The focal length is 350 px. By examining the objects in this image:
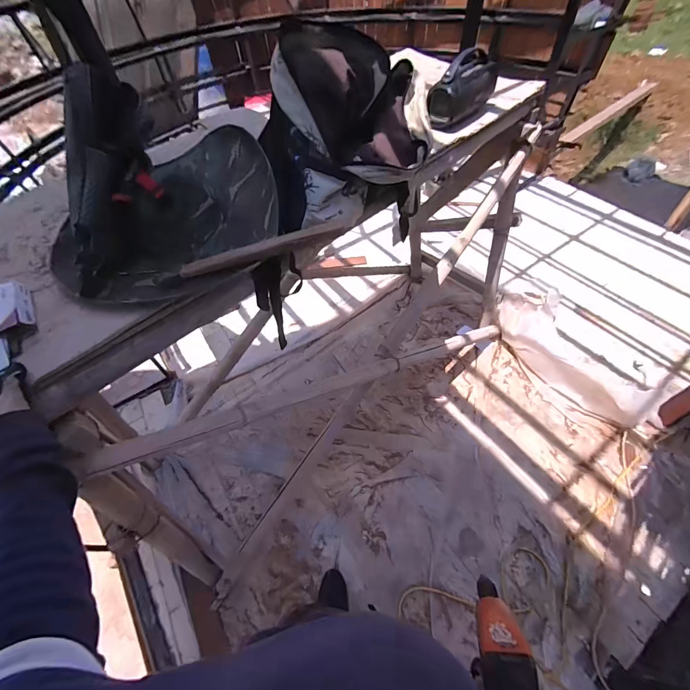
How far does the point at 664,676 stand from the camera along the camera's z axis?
0.922 metres

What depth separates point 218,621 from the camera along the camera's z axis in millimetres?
1101

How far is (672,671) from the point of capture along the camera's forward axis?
921mm

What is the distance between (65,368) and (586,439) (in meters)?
1.663

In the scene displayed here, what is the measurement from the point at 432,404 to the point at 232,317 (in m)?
1.145

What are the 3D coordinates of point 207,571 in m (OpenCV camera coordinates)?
(-0.459, 0.757, 1.155)

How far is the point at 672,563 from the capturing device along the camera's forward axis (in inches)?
44.67

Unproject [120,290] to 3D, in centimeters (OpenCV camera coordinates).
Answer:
(-37.0, -9.0, 56.8)

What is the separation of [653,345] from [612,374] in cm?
39.8

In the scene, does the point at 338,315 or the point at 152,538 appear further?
the point at 338,315

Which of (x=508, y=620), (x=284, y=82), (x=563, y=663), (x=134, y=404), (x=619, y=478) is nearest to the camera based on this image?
(x=508, y=620)

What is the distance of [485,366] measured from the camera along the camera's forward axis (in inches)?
64.14

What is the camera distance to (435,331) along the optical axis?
1.743 metres

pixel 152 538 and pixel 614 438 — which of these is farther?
pixel 614 438

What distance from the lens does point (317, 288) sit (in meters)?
1.966

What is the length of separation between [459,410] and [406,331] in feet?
1.577

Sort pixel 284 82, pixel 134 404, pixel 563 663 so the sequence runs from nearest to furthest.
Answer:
pixel 284 82 → pixel 563 663 → pixel 134 404

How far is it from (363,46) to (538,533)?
148.4 cm

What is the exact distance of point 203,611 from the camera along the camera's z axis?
1.109 metres

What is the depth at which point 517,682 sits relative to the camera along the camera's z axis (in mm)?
372

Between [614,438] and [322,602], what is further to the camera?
[614,438]

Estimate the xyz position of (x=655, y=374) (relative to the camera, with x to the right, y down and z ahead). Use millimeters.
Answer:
(1370, 131, 1527)

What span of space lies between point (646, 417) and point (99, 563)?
2.432 meters
